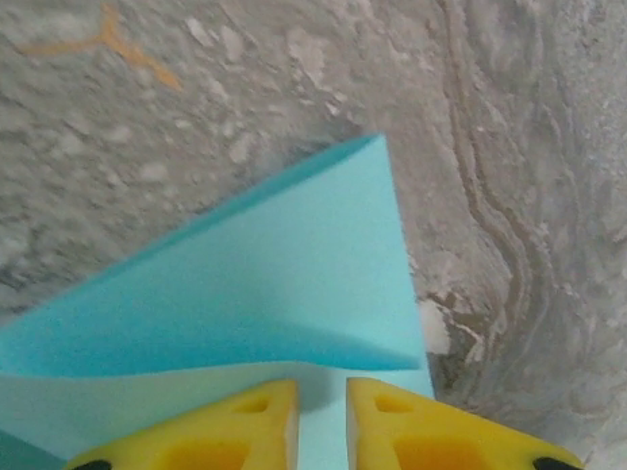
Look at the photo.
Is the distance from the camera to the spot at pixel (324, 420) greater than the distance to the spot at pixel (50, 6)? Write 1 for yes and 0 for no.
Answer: 1
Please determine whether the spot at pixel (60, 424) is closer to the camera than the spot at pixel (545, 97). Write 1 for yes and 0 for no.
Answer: 1
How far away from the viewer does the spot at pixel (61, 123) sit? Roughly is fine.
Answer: ~70 mm
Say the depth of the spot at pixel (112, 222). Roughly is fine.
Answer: ~78 mm
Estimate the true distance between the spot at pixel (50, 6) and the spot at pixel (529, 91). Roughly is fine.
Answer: ~118 mm
